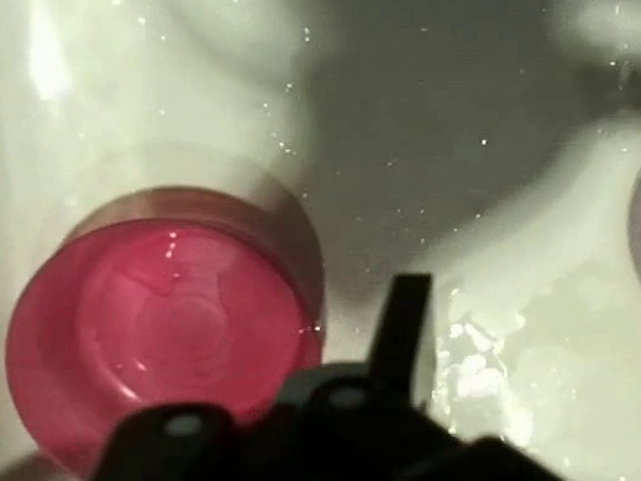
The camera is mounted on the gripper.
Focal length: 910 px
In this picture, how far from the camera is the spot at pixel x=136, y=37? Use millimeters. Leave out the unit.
392
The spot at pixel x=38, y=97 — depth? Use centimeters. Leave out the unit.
40.2
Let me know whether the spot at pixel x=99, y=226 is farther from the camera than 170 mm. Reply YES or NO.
YES
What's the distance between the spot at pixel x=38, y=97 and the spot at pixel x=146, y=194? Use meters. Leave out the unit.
0.058
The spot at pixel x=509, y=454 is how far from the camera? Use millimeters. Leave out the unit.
95
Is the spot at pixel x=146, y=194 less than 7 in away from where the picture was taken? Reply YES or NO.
NO
